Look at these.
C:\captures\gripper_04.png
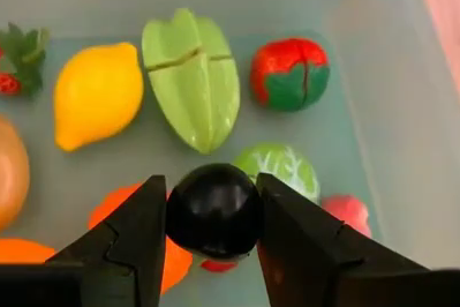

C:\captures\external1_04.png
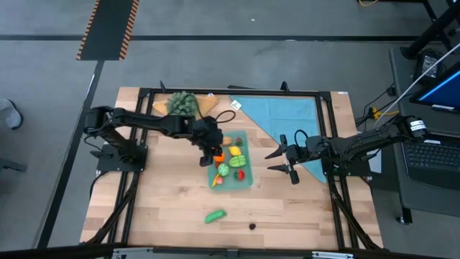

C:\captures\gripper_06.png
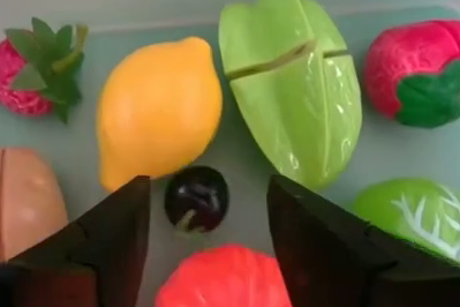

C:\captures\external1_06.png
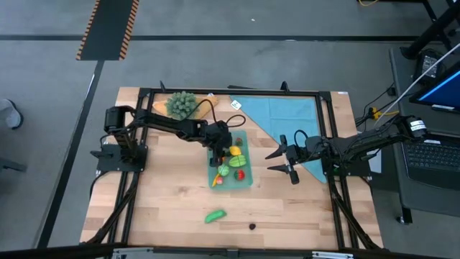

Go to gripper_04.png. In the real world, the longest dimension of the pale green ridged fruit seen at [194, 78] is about seven centimetres.
